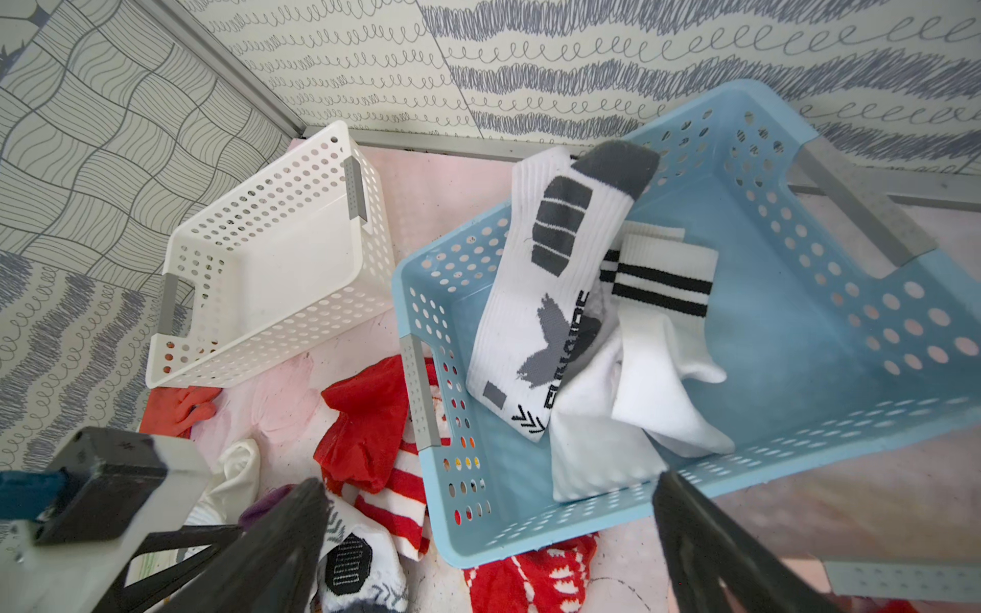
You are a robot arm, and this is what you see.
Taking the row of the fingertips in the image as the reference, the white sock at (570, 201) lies above it.
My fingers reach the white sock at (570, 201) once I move 2 in right, 2 in up and 6 in forward.
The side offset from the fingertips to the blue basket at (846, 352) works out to 9 in right.
